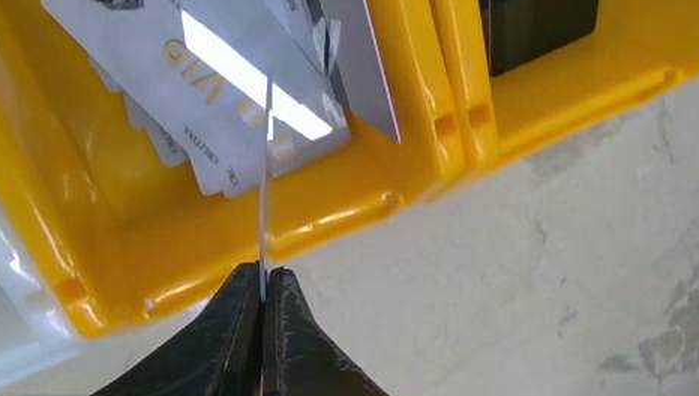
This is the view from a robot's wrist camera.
The point at x=408, y=389 or the point at x=695, y=342: which one is nearer the camera?
=> the point at x=408, y=389
Please tell me the depth of the point at x=23, y=17 as seen from the camera. Use millimeters. A rough figure will do.
=> around 194 millimeters
In this picture, how far from the camera is the point at x=620, y=134? Use millimeters. A rough figure will do.
=> around 326 millimeters
If I'm looking through this camera, how far away is the point at x=690, y=182? Use millimeters. A rough figure will do.
=> around 362 millimeters
Looking at this photo, what's the depth of the point at x=416, y=339? Use millimeters. A rough figure will do.
=> around 338 millimeters
How much distance separates the camera from the point at x=635, y=219? Use millimeters. A rough figure will do.
=> around 359 millimeters
How far is the point at x=695, y=342 to the point at x=23, y=17? Use millimeters. A rough figure will do.
=> around 429 millimeters
How far off is the point at x=635, y=219 from the point at x=408, y=389? Use millimeters. A rough figure will do.
=> around 152 millimeters
